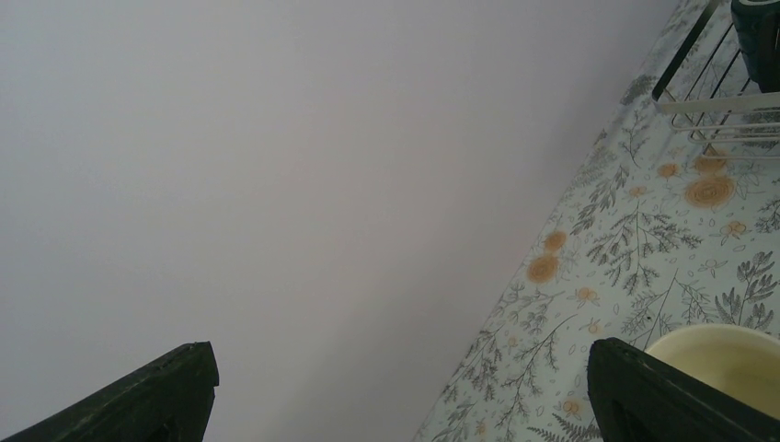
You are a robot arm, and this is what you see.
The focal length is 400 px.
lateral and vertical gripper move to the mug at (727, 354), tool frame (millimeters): right: 212 and down: 114
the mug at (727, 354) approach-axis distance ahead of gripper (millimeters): 124
